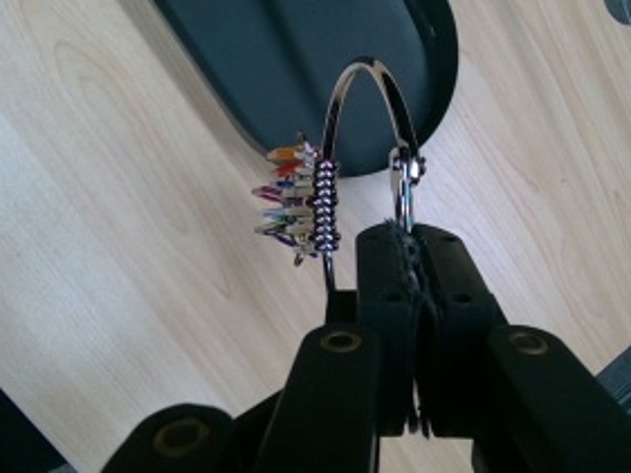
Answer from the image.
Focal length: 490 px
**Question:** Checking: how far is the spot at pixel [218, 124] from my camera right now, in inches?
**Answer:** Roughly 12.3in.

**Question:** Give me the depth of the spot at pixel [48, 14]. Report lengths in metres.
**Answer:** Roughly 0.292m.

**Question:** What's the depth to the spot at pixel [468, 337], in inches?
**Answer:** Roughly 3.1in.

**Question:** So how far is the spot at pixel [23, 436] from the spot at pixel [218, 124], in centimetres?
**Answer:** Roughly 24.7cm.

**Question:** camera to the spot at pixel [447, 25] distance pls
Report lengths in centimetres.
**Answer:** Roughly 32.1cm.

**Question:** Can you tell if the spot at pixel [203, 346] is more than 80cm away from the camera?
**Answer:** No.

